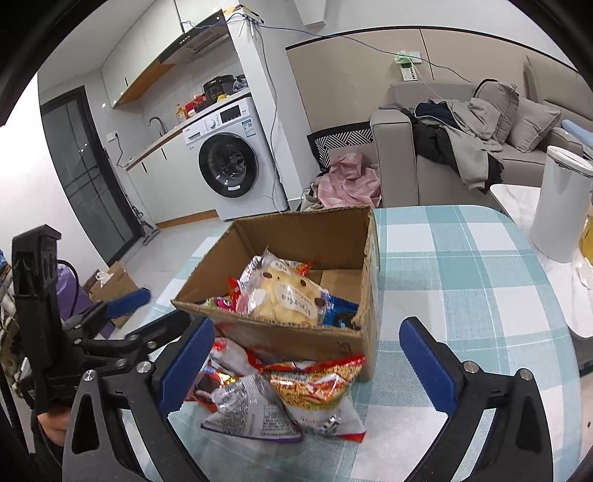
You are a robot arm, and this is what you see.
What is the true 3D distance from the red noodle-snack bag at [319, 393] to the yellow bun pack at [285, 296]?
=> about 9.4 cm
Is the table at [463, 278] nearer the camera than the surface at [361, 112] is? Answer yes or no.
=> yes
Of the open cardboard box at [297, 335] and the yellow bun pack at [285, 296], which sits deeper in the scene?
=> the yellow bun pack
How much distance separates the camera from the silver-purple pack at [248, 408]?
=> about 16.5 cm
So how far away from us is the surface at [158, 277] in this picture?
=> about 162.3 cm
What's the camera's distance to the surface at [356, 276]?
=> about 33.1 cm
How far does the camera sit from the red noodle-snack bag at [319, 393]?
=> about 15.4 cm
